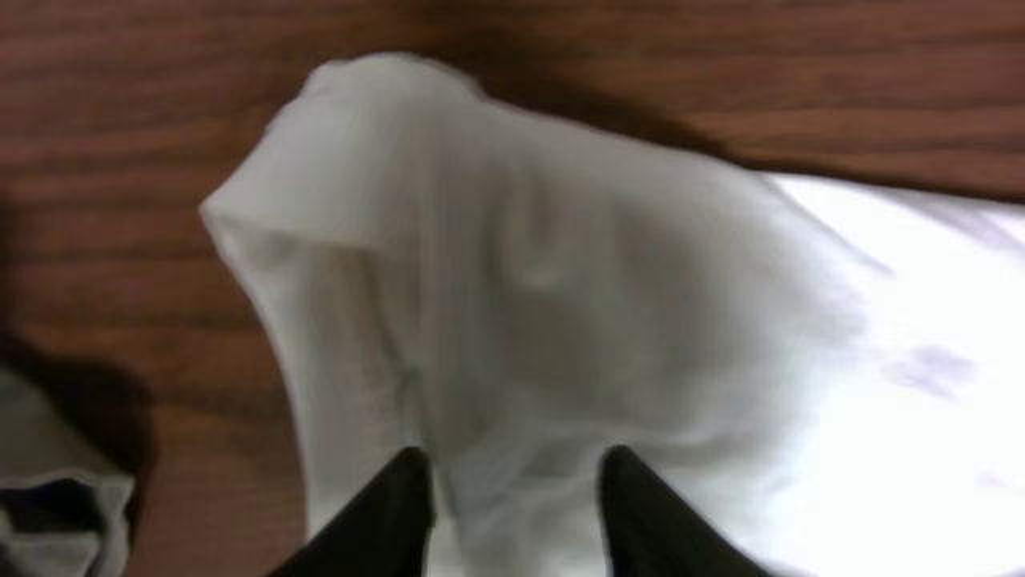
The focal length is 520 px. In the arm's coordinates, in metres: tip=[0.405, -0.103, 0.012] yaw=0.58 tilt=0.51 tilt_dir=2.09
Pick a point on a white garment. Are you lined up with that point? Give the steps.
White garment: pixel (550, 290)
Where the gripper would land: (509, 452)
Gap right in the picture ≈ 0.008 m
Gap up in the picture ≈ 0.033 m
Picture right, in the arm's axes = (cos(yaw), sin(yaw)) = (cos(0.58), sin(0.58)) = (0.836, 0.548)
Picture up, in the arm's axes = (-sin(yaw), cos(yaw)) = (-0.548, 0.836)
Move = gap right * picture right + gap up * picture up = 0.008 * (0.836, 0.548) + 0.033 * (-0.548, 0.836) = (-0.011, 0.032) m
Goal = tip + move = (0.405, -0.103) + (-0.011, 0.032) = (0.394, -0.071) m
Distance to move = sqrt((-0.011)^2 + 0.032^2) = 0.034 m
Lined up (within 0.02 m)? 0.034 >= 0.02, so no
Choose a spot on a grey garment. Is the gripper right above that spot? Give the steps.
Grey garment: pixel (66, 489)
Where the gripper would land: (509, 452)
Gap right in the picture ≈ -0.087 m
Gap up in the picture ≈ -0.007 m
Picture right, in the arm's axes = (cos(yaw), sin(yaw)) = (cos(0.58), sin(0.58)) = (0.836, 0.548)
Picture up, in the arm's axes = (-sin(yaw), cos(yaw)) = (-0.548, 0.836)
Move = gap right * picture right + gap up * picture up = -0.087 * (0.836, 0.548) + (-0.007) * (-0.548, 0.836) = (-0.069, -0.054) m
Goal = tip + move = (0.405, -0.103) + (-0.069, -0.054) = (0.336, -0.157) m
Distance to move = sqrt((-0.069)^2 + (-0.054)^2) = 0.088 m
Lined up (within 0.02 m)? 0.088 >= 0.02, so no
